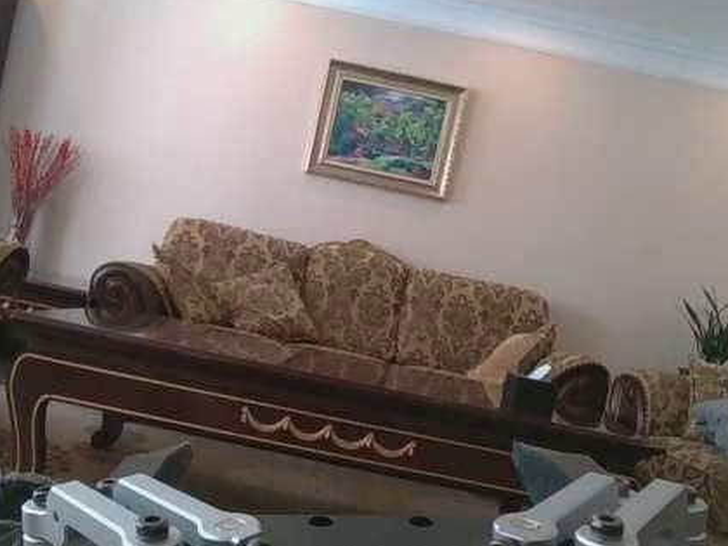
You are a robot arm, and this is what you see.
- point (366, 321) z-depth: 347 cm
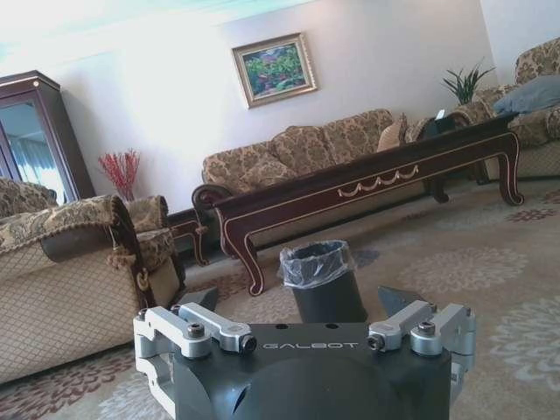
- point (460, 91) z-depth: 373 cm
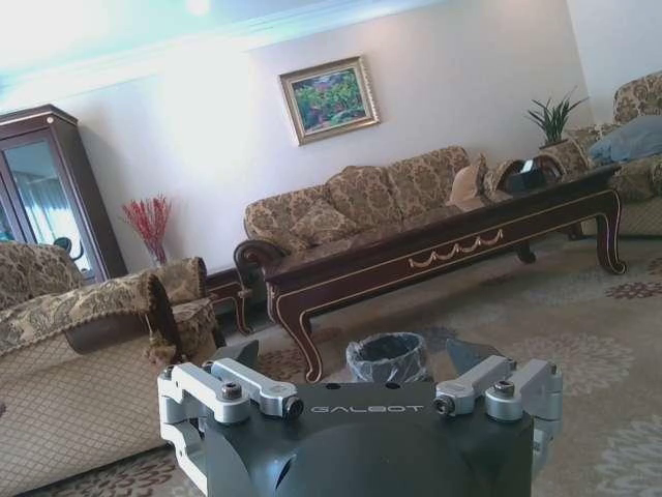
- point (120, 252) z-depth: 354 cm
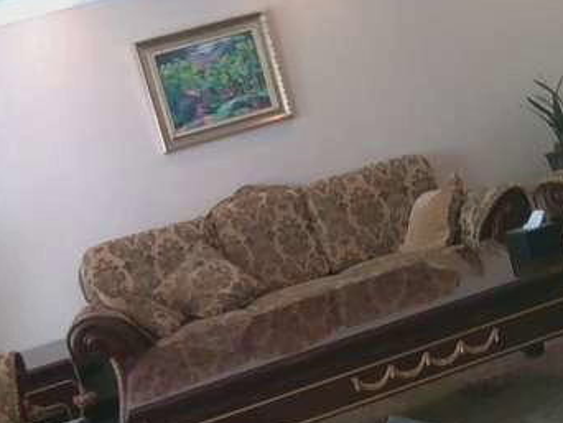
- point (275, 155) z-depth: 391 cm
